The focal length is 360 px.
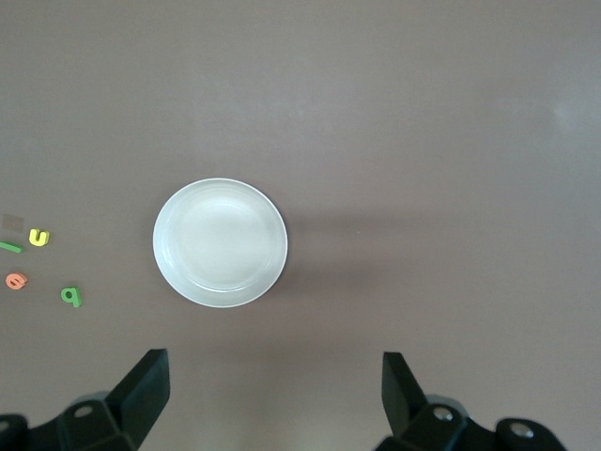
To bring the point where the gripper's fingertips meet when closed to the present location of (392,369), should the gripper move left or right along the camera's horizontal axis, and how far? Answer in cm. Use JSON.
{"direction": "right", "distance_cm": 4.3}

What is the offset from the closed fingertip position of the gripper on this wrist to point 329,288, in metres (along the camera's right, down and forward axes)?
(0.053, 0.040, 0.421)

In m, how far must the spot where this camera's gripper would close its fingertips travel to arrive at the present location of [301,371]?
0.482

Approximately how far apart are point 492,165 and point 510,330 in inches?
11.03

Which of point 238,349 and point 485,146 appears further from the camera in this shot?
point 238,349

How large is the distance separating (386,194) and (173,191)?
325 millimetres

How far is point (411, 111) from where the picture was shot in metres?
0.539

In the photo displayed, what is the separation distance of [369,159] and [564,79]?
1.033 feet

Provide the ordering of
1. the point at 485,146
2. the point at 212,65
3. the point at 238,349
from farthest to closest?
the point at 238,349 > the point at 485,146 > the point at 212,65

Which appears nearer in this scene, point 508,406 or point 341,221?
point 341,221

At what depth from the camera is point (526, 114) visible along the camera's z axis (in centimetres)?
54.6

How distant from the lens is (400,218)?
0.569 meters

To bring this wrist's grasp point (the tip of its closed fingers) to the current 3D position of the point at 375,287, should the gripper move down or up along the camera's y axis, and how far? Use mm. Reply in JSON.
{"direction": "down", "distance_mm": 39}

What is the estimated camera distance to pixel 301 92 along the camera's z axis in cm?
52.9

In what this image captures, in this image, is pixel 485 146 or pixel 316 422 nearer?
pixel 485 146

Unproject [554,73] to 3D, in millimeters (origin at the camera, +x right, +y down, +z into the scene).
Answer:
(376, -229, 537)

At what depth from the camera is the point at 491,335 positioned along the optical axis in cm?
61.0

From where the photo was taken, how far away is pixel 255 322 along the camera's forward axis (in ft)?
1.940

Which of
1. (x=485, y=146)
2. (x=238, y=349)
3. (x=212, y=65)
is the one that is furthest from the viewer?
(x=238, y=349)

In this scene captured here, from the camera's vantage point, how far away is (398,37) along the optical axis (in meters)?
0.519

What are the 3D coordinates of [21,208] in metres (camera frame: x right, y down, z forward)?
(-0.425, -0.028, 0.543)

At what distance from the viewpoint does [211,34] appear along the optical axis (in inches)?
20.06

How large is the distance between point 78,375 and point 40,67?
0.481 metres

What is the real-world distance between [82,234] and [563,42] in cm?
77.6

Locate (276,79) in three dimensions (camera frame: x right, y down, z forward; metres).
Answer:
(-0.038, -0.213, 0.524)

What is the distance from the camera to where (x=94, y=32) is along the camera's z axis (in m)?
0.503

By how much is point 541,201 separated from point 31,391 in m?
0.889
